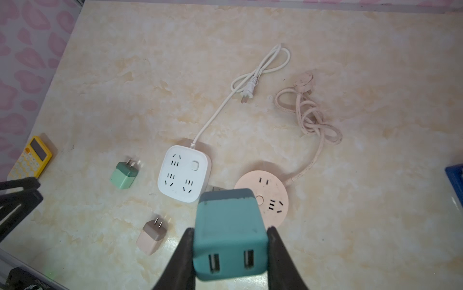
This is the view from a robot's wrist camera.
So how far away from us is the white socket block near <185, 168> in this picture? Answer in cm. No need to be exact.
33 cm

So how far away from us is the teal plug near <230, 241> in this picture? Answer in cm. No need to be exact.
8 cm

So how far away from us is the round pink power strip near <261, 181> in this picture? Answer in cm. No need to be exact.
29 cm

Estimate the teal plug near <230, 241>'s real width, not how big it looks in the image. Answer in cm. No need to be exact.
4 cm

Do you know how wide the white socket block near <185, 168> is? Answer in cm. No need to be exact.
10 cm

